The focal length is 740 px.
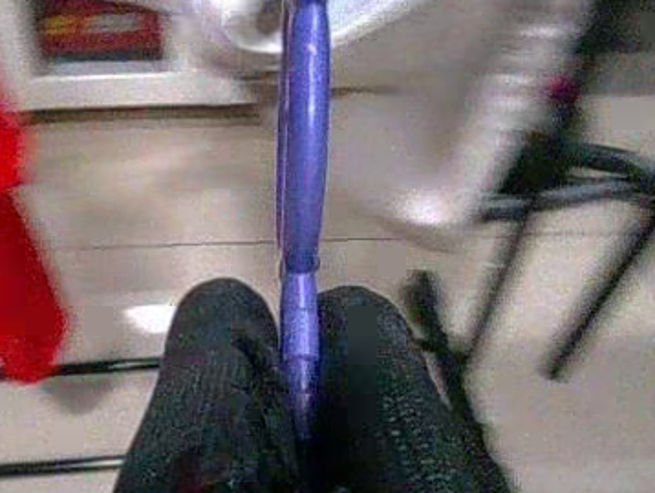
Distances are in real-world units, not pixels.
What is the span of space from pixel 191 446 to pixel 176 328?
0.89 inches

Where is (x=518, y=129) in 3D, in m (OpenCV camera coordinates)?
(0.132, -0.082, 0.543)

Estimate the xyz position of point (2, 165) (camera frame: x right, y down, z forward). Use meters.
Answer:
(-0.189, -0.047, 0.412)

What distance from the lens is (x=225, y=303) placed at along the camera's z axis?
0.083 metres

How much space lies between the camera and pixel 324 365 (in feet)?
0.264

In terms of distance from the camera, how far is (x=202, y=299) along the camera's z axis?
0.085 m

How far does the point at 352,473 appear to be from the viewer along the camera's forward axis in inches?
2.54

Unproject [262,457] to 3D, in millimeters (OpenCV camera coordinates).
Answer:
(-6, 18, 61)

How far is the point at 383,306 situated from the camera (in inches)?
3.42

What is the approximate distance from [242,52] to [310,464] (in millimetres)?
367

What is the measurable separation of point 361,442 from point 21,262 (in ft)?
2.116

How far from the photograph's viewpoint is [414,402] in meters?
0.070

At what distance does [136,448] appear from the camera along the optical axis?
0.064 m

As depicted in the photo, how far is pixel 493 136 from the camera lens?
54.5 cm

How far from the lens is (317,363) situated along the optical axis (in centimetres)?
8.2
